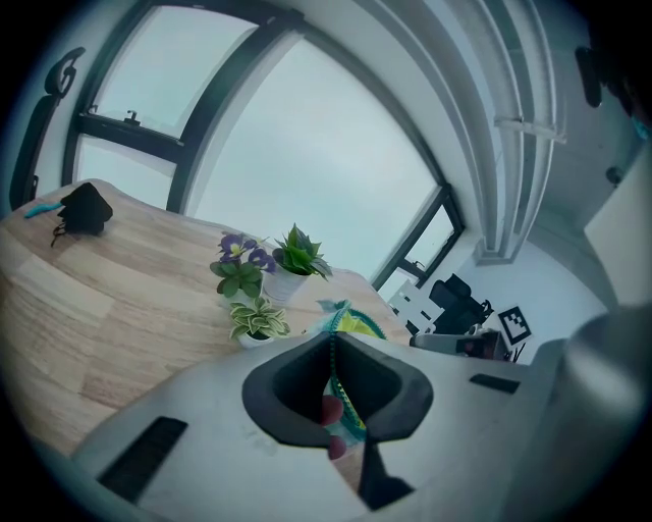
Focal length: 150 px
nearer of the spot at pixel (254, 133) and the spot at pixel (439, 160) = spot at pixel (254, 133)
camera range to the spot at pixel (425, 306) (centimeters) = 101.5
range to the spot at pixel (373, 251) (centimeters) = 136.0
farther from lens, the spot at pixel (390, 178) or the spot at pixel (264, 338) = spot at pixel (390, 178)
